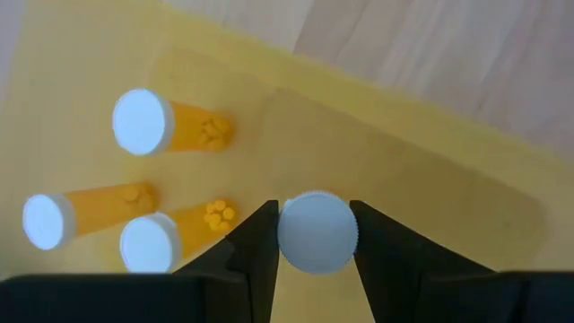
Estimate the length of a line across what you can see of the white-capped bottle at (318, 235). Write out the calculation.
True size ~ 2.6 cm
Edges: (318, 191), (318, 273)
Size in pixels = 273 - 191 = 82 px
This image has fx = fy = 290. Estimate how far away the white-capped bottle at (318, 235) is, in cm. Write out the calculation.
Depth = focal length * true size / size in pixels = 290 * 2.6 / 82 = 9.2 cm
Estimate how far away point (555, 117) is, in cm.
13.1
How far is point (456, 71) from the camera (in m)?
0.140
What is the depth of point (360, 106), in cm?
15.3
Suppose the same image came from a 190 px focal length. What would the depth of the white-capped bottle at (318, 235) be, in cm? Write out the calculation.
Depth = focal length * true size / size in pixels = 190 * 2.6 / 82 = 6.0 cm
